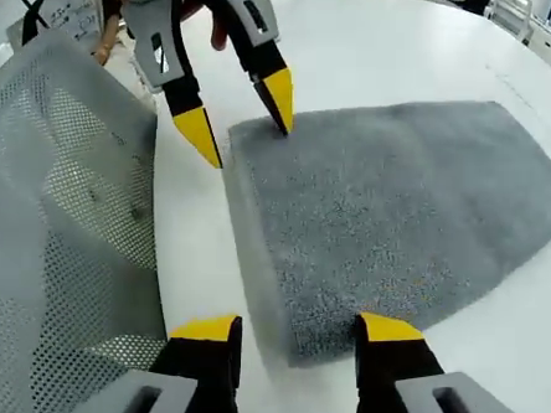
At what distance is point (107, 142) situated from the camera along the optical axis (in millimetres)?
188

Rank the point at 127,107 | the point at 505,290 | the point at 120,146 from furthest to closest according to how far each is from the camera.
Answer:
1. the point at 127,107
2. the point at 120,146
3. the point at 505,290

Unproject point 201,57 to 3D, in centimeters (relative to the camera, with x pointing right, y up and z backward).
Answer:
(-11.0, 21.4, -32.7)

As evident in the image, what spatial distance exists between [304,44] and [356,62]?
8.7 cm

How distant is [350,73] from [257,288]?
0.269 meters

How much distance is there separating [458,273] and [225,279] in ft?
0.531

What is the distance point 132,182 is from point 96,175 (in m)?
0.037

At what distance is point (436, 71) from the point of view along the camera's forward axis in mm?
299

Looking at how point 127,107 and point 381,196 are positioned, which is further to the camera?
point 127,107

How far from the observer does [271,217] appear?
6.91 inches

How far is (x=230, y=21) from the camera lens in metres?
0.148

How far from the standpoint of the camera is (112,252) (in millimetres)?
155

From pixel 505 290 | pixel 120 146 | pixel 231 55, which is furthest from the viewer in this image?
pixel 231 55

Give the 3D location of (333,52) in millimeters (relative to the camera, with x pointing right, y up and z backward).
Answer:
(78, 215, -316)

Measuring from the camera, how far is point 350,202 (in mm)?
178

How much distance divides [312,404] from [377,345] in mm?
85

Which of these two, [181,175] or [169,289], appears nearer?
[169,289]

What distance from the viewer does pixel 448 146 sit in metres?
0.213

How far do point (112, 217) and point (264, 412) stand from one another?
0.168m

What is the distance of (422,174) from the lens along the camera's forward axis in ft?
0.634

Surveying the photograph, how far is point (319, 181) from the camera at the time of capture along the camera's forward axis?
187 millimetres

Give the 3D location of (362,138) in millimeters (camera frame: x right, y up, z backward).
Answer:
(75, 59, -212)

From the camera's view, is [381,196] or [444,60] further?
[444,60]
